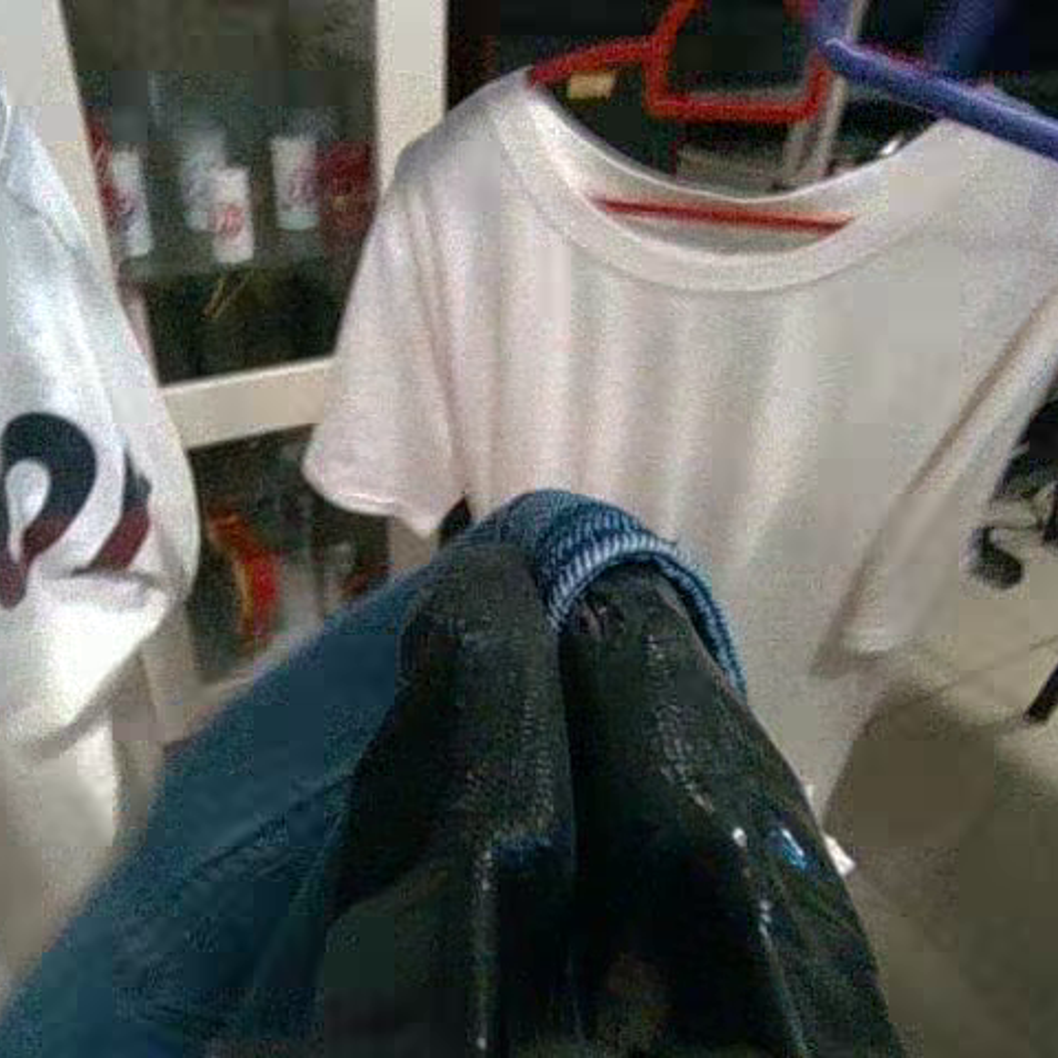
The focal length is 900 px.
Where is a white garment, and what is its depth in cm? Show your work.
Pixel: (801, 402)
Endpoints: (385, 205), (980, 507)
Size in pixels = √((980 − 385)² + (507 − 205)²) = 667 px
Physical size ≈ 34.1 cm
Distance from the camera = focal length × physical size ÷ size in pixels = 900 × 34.1 ÷ 667 = 46.0 cm
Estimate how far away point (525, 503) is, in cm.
9.6
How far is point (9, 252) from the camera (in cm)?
41.0
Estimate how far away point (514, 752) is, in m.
0.062
